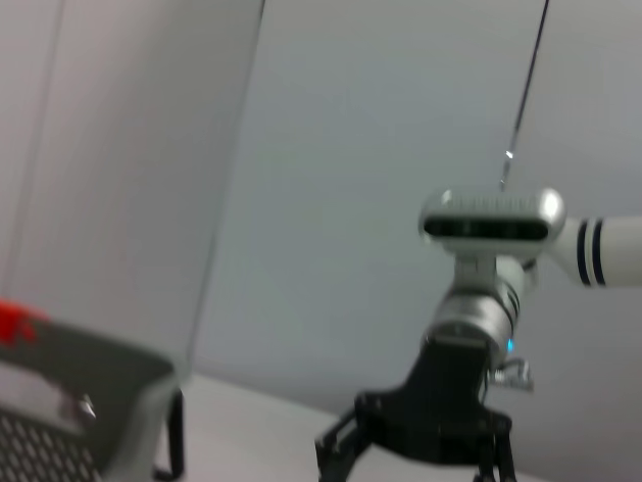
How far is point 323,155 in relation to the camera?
905 millimetres

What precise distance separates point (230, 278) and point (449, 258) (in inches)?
12.76

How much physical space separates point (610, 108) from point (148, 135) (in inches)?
23.54

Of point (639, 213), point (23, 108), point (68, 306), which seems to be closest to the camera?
point (23, 108)

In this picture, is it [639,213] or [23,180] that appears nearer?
[23,180]

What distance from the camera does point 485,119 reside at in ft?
2.842

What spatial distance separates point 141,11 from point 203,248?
358mm

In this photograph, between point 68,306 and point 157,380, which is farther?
point 68,306

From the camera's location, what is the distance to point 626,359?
83.7cm

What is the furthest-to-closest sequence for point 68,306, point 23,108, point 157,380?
point 68,306, point 23,108, point 157,380

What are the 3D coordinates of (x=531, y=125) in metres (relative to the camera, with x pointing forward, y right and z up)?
(0.857, 0.286, 0.158)

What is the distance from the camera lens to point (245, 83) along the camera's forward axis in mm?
918

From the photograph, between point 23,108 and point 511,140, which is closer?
point 23,108

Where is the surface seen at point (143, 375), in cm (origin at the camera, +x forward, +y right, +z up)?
(36.6, -10.4, -7.9)

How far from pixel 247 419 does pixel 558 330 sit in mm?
433

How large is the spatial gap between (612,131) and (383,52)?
0.326m

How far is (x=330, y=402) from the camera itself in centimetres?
91.2

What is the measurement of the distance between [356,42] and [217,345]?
19.30 inches

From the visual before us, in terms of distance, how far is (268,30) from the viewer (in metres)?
0.915

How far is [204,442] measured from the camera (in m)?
0.693

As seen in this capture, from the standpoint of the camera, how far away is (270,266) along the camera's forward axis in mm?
923

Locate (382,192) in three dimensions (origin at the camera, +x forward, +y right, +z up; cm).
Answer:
(89.2, 8.8, 7.0)

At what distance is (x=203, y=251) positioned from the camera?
3.005ft
